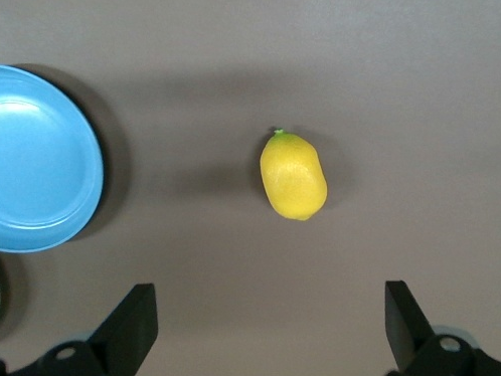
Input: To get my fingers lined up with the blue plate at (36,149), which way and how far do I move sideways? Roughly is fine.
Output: left 10 in
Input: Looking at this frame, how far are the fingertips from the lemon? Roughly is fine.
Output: 8 in
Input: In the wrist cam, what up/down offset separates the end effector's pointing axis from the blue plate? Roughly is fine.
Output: up 1 in
